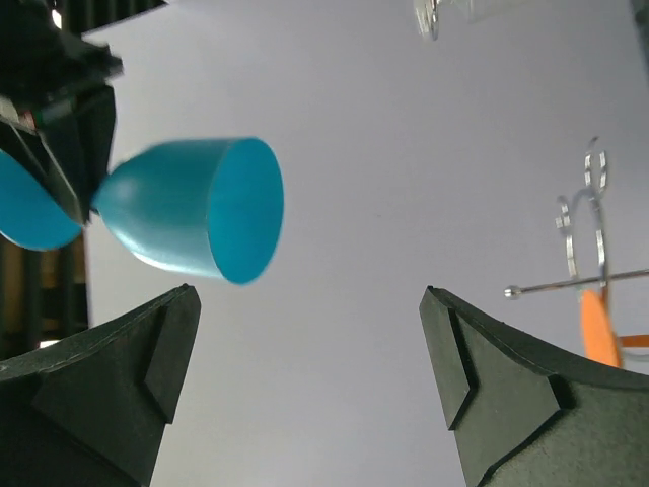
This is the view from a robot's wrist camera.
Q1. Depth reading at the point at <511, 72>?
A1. approximately 693 millimeters

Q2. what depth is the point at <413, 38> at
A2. approximately 766 millimeters

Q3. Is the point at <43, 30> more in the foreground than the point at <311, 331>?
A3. yep

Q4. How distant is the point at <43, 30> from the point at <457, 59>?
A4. approximately 697 millimeters

